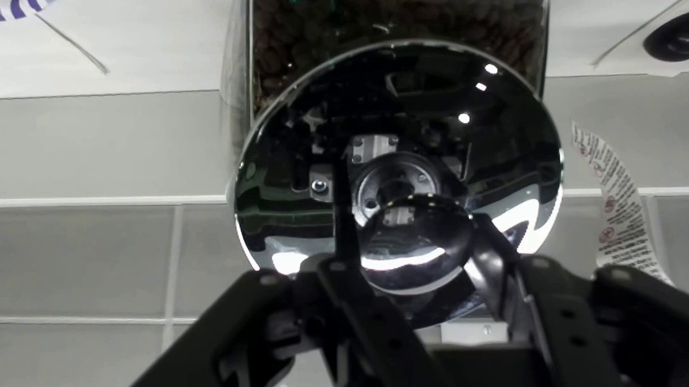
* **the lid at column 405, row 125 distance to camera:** 17 cm.
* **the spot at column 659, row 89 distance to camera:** 40 cm.
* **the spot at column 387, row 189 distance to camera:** 17 cm.
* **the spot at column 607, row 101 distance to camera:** 40 cm.
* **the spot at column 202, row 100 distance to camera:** 42 cm.
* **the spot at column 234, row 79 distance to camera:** 23 cm.
